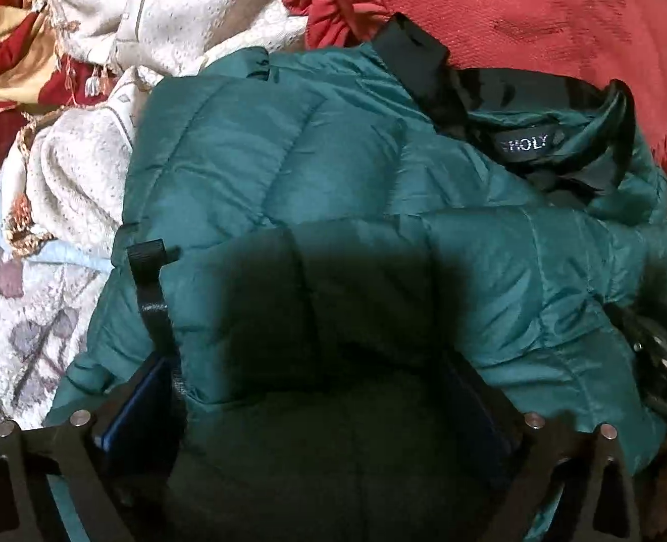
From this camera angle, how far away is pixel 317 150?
14.0 centimetres

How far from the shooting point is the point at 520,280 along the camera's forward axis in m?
0.108

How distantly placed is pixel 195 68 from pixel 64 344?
0.228 m

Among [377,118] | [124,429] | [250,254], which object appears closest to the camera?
[124,429]

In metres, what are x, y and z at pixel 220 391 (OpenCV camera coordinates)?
(-0.038, 0.041, 0.095)

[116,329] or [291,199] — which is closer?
[116,329]

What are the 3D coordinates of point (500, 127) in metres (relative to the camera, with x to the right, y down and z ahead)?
(0.111, -0.092, 0.164)

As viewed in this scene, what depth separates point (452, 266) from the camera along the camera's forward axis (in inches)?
4.17

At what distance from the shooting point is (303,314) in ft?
0.312

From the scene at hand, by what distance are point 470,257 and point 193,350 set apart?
102 millimetres

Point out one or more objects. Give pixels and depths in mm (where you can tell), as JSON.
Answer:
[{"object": "red ruffled round cushion", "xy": [537, 15]}, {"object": "dark green quilted puffer jacket", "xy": [311, 182], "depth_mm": 133}]

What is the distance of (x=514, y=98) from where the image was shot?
153 mm

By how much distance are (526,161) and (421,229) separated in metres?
0.136

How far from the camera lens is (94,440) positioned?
5.1 centimetres

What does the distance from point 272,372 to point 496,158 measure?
0.185 metres

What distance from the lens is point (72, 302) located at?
0.137 metres

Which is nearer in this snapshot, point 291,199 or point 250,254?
point 250,254

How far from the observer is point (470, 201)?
0.464 ft
